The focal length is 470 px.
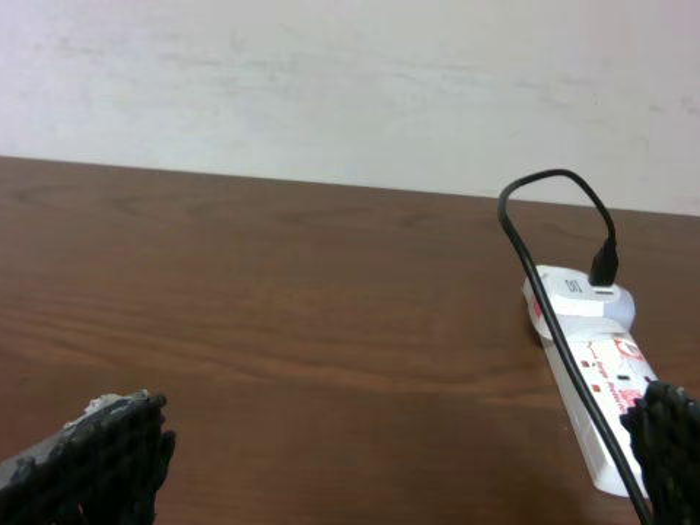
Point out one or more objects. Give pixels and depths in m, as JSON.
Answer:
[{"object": "white adapter", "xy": [589, 296], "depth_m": 0.351}]

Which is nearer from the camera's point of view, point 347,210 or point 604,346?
point 604,346

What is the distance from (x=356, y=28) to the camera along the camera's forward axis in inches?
20.95

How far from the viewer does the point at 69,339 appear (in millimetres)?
364

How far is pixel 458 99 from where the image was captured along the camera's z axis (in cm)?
55.9

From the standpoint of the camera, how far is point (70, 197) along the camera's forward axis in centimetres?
57.0

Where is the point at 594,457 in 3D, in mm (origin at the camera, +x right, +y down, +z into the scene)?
(143, 114, 265)

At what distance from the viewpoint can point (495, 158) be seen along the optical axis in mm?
590

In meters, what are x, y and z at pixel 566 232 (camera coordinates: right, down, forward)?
(0.251, -0.035, 0.529)

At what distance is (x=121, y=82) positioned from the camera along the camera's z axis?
1.948ft

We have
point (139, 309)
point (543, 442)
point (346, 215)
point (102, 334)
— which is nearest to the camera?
point (543, 442)

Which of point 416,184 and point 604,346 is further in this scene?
point 416,184

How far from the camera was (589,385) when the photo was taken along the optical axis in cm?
29.6

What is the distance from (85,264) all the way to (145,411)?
1.345 ft

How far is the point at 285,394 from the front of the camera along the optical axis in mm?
319

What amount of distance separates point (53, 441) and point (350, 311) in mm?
324

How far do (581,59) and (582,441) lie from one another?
0.438 metres

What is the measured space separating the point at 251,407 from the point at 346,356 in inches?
3.04
